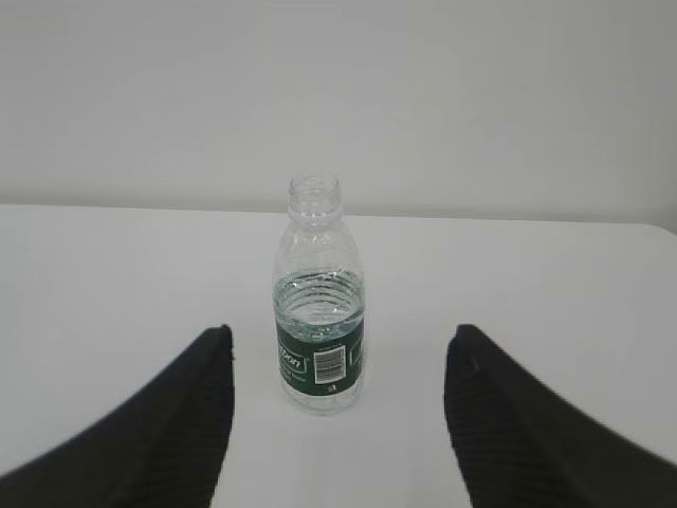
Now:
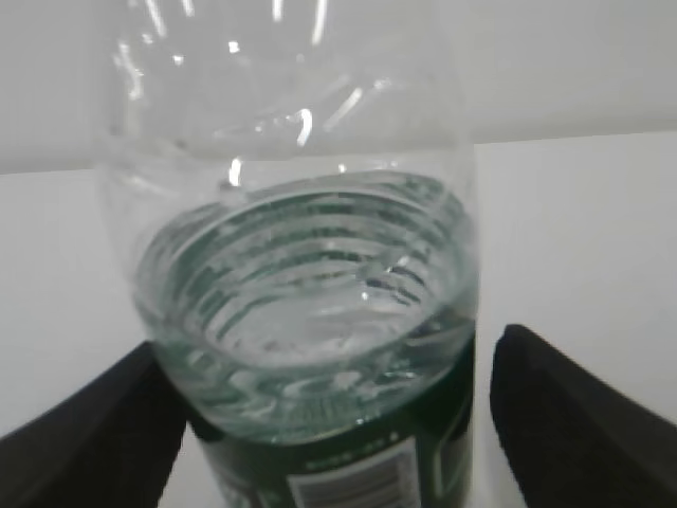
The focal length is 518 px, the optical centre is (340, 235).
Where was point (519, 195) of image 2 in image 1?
[408, 253]
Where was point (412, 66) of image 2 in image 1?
[360, 170]
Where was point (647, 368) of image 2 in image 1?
[440, 340]
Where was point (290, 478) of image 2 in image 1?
[314, 353]
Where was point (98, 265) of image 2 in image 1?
[185, 275]
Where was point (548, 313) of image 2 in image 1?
[407, 315]
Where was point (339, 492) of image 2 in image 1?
[325, 358]
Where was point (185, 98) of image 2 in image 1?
[225, 174]
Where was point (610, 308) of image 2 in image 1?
[433, 315]
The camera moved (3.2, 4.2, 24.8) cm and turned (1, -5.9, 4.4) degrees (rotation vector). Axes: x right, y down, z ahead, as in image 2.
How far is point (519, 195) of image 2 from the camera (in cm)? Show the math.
In image 1: (408, 253)
Lens distortion: small
With the camera's turn undone = (408, 253) rotated by (-1, 5.9, -4.4) degrees = (465, 255)
Disparity in y = 255 − 195 = 60 px
Pixels from centre = 255 − 235 = 20 px
Depth = (focal length × move down − pixels from centre × move ahead) ÷ disparity = (518 × 4.2 − 20 × 24.8) ÷ 60 = (2175.6 − 496) ÷ 60 = 1679.6 ÷ 60 = 28.0 cm
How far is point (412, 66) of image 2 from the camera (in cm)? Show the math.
In image 1: (360, 170)
Lens distortion: small
With the camera's turn undone = (360, 170) rotated by (-1, 5.9, -4.4) degrees = (409, 175)
Disparity in y = 175 − 66 = 109 px
Pixels from centre = 175 − 235 = -60 px
Depth = (focal length × move down − pixels from centre × move ahead) ÷ disparity = (518 × 4.2 − (-60) × 24.8) ÷ 109 = (2175.6 − (-1488)) ÷ 109 = 3663.6 ÷ 109 = 33.6 cm
